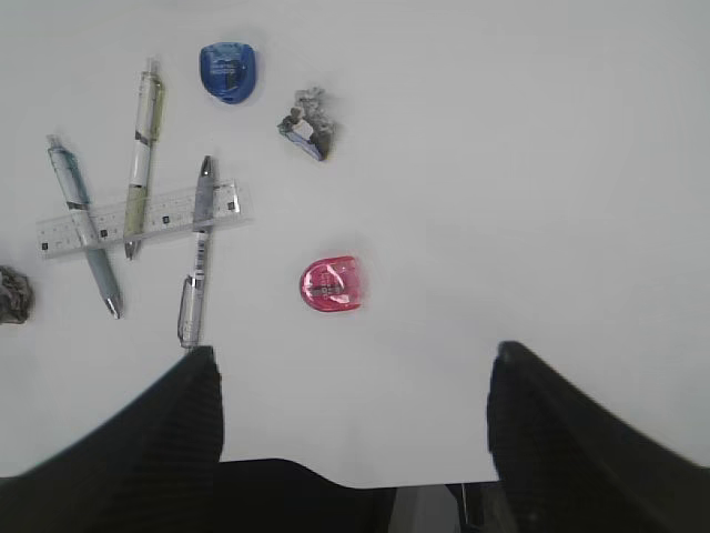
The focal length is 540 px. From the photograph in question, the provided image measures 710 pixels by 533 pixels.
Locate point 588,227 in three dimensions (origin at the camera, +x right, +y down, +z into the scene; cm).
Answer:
(14.8, -1.2, 35.1)

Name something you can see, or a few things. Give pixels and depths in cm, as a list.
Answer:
- pink sharpener (331, 283): 36.6 cm

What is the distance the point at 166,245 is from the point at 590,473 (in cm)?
37.5

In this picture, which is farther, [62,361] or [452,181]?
[62,361]

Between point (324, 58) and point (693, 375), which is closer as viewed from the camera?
point (693, 375)

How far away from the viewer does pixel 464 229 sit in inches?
14.39

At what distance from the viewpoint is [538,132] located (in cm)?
35.7

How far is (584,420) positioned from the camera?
0.085 meters

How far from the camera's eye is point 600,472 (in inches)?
2.81

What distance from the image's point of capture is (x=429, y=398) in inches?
14.51

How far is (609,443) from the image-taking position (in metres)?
0.078

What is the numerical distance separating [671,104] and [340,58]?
0.216m

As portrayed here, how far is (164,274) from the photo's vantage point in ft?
1.330

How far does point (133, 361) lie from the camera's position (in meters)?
0.409

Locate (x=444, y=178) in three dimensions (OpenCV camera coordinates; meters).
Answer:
(0.059, -0.046, 0.368)

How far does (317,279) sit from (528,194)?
0.150m

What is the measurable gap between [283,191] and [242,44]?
0.105 meters

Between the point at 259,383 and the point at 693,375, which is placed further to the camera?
the point at 259,383
